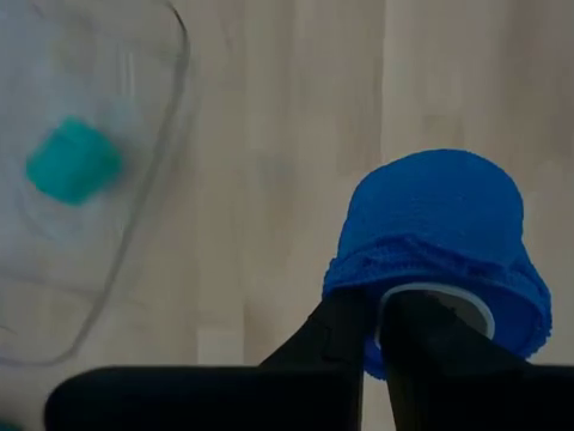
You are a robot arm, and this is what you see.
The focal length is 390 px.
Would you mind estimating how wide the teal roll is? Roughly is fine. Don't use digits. six centimetres
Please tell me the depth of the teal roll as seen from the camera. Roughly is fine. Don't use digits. twenty-nine centimetres
